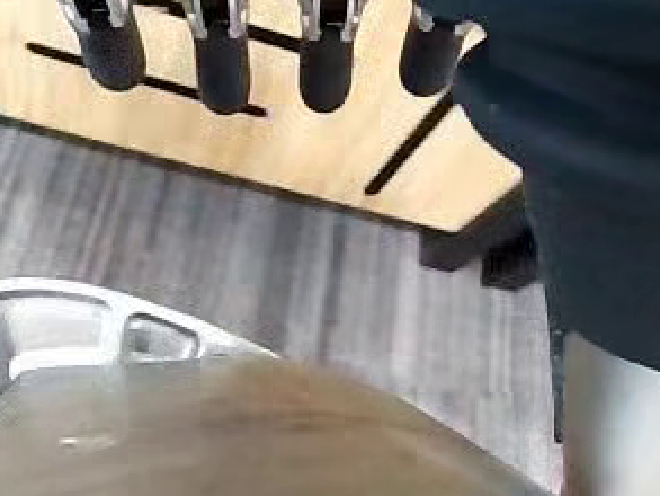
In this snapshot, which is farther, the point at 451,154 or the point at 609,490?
the point at 451,154

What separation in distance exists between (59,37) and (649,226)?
0.539 meters

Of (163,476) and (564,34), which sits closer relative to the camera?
(564,34)

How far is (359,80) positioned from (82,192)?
0.340 m

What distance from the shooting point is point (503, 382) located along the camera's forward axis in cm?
76.3

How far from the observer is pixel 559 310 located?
0.314 feet

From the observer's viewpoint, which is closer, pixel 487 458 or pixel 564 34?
pixel 564 34

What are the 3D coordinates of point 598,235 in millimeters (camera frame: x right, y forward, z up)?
(29, 76, 1)

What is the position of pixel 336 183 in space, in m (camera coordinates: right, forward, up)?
(0.006, 0.673, 0.063)

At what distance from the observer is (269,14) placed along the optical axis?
48.1 centimetres

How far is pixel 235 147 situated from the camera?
635 millimetres

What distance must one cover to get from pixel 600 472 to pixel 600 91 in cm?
6.2

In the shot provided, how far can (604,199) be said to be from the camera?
72 millimetres

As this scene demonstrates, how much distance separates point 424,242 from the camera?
0.802m

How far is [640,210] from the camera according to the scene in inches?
2.76

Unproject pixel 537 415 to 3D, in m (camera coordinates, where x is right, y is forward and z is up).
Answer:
(0.226, 0.758, -0.185)

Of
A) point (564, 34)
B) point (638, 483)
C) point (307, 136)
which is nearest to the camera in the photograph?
point (564, 34)

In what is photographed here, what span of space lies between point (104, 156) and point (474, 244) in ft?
1.346

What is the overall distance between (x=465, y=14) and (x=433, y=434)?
91 mm

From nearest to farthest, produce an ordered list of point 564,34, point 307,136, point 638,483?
point 564,34
point 638,483
point 307,136

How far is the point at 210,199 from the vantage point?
29.45 inches

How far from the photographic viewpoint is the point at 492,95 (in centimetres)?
8.0

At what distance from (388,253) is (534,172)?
709mm
